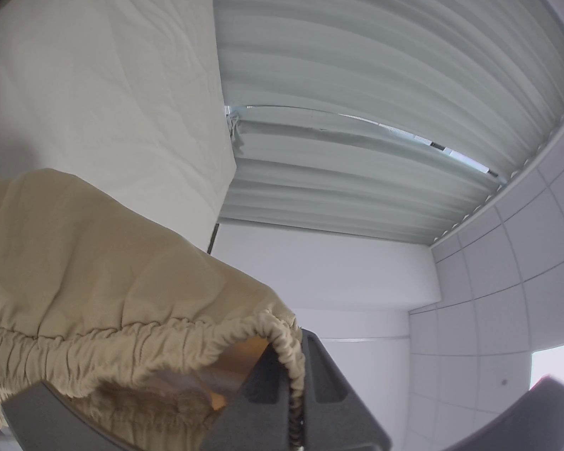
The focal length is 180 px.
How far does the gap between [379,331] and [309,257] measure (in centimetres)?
159.5

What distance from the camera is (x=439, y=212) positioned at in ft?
5.174

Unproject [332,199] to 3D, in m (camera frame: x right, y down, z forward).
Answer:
(0.469, -0.245, 1.661)

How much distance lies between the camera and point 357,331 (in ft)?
7.211

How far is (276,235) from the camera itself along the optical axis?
85.21 inches

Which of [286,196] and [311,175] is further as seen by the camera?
[286,196]

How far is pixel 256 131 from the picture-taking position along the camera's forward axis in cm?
120.2

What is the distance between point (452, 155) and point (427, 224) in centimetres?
97.5

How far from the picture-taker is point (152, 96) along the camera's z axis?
0.449 meters

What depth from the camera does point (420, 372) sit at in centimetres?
169.1

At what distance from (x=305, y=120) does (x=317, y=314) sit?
2.252m

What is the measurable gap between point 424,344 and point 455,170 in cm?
231.6

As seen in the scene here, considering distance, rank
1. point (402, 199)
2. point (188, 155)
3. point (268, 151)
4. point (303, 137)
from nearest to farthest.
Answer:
point (188, 155) → point (303, 137) → point (268, 151) → point (402, 199)

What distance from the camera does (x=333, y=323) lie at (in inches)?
88.30

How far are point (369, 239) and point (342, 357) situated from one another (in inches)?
64.82

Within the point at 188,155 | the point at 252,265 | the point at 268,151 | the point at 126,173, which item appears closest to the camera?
the point at 126,173

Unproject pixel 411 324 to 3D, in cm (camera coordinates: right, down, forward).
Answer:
(200.2, 151.9, 222.1)

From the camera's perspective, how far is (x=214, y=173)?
43.13 inches

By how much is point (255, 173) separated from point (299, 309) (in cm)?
178.3

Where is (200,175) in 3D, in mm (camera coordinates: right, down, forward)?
(-428, -265, 910)

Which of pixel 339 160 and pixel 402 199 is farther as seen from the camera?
pixel 402 199

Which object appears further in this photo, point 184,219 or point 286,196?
point 286,196

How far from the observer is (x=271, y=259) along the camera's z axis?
6.769 feet
